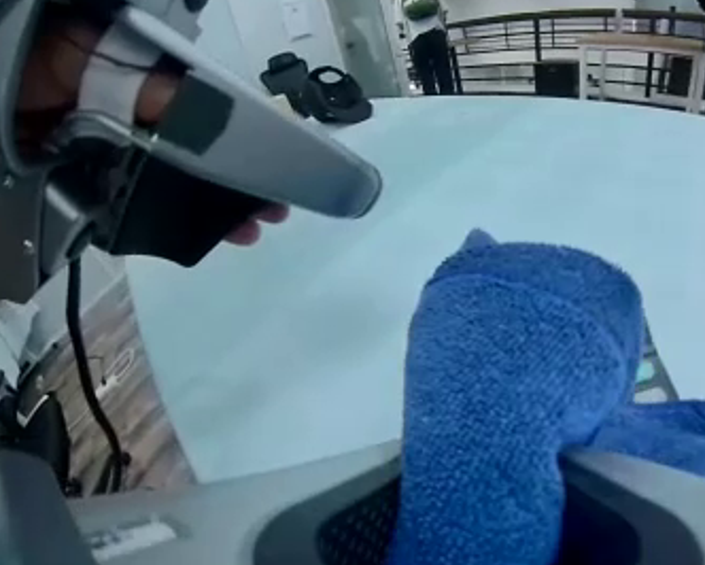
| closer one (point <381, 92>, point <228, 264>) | Point <228, 264> |
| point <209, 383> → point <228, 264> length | 174 mm |
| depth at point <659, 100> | 1869 mm |
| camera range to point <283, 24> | 3112 mm |
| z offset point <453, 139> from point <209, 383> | 206 mm |
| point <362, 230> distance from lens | 342 mm |
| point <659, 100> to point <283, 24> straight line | 4029 mm |
